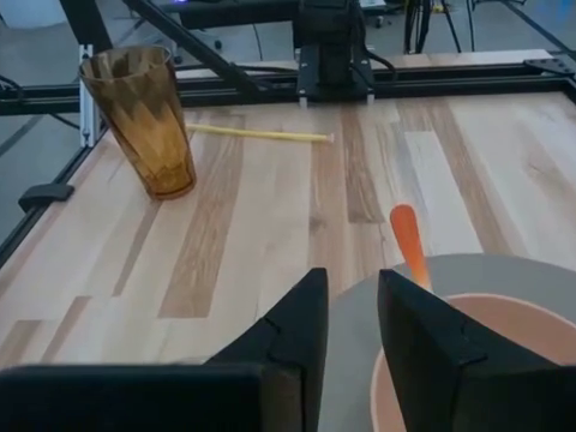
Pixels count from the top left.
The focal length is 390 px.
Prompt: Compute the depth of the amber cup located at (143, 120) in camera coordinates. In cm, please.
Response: 39.6

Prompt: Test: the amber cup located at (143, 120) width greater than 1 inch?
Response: Yes.

